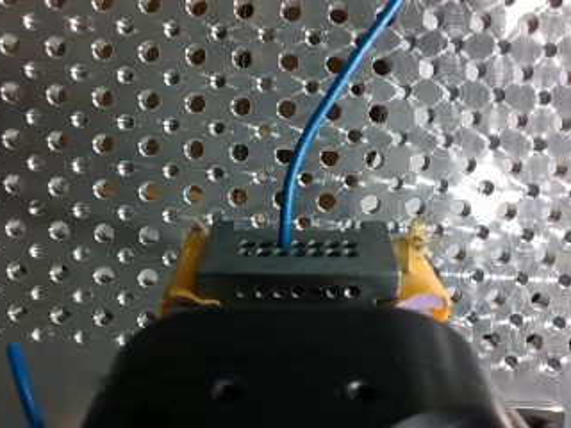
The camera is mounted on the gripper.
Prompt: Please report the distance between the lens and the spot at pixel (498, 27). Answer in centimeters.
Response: Roughly 22.6 cm.

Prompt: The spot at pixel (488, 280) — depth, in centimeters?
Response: About 24.3 cm.

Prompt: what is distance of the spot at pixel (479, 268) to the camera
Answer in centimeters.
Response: Depth: 24.2 cm.

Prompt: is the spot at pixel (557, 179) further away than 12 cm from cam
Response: yes

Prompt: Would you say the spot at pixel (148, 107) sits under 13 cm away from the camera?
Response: no

